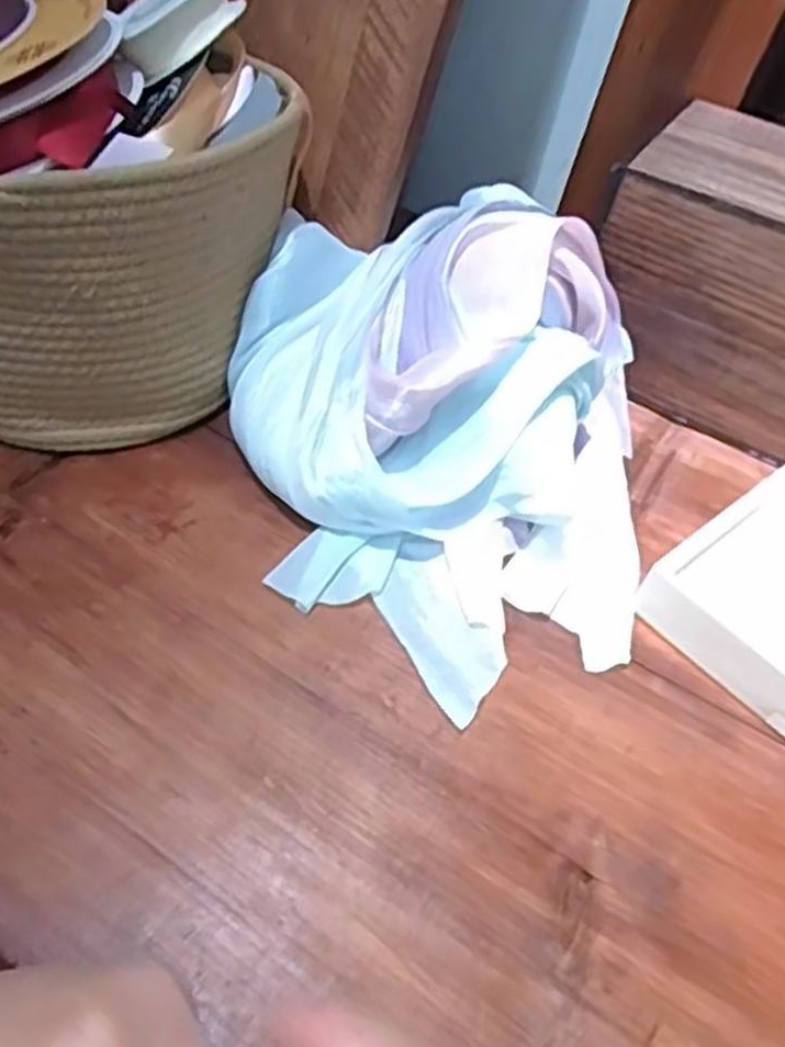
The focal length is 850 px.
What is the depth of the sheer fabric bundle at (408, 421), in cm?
53.0
